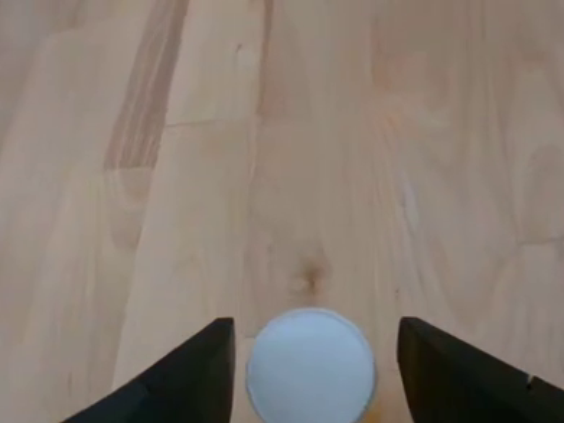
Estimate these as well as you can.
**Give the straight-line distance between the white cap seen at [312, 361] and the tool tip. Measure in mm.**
14 mm.

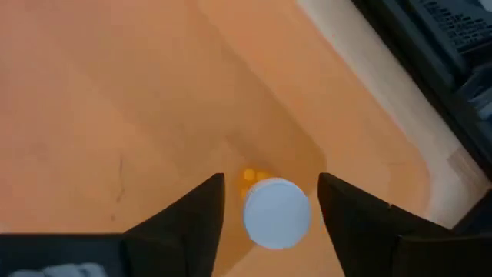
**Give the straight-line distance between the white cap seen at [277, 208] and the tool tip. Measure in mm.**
18 mm.

